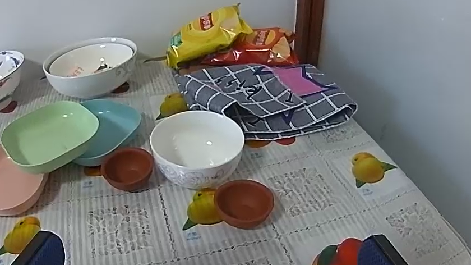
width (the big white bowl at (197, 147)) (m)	0.12
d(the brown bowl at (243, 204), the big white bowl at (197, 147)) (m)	0.12
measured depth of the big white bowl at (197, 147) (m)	0.49
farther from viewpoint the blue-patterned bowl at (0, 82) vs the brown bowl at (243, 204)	blue-patterned bowl
